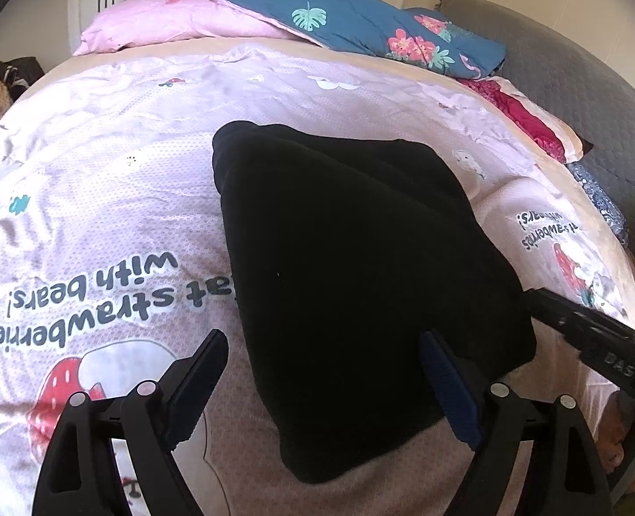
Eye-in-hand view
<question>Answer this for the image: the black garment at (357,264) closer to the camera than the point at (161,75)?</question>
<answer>Yes</answer>
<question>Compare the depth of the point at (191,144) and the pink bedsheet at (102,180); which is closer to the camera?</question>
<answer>The pink bedsheet at (102,180)</answer>
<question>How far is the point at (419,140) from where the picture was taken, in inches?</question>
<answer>13.8 in</answer>
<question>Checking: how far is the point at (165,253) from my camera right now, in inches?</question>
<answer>7.1 in</answer>
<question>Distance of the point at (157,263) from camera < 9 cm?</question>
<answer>No</answer>
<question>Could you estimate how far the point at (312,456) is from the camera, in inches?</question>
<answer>3.9 in</answer>
